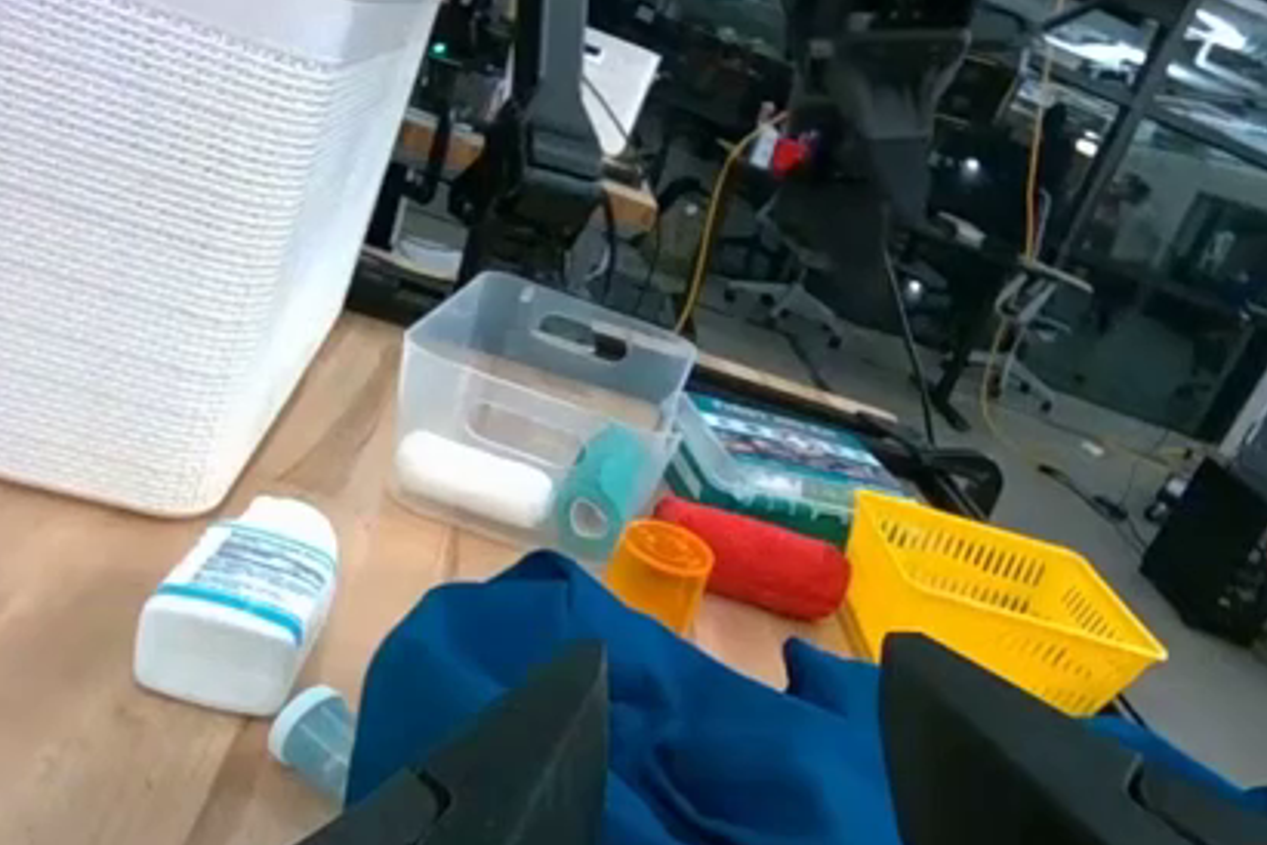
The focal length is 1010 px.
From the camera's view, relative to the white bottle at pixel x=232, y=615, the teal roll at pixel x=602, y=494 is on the right.
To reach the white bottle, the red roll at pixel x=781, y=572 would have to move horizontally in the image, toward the left.
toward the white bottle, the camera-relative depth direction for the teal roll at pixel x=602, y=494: closer
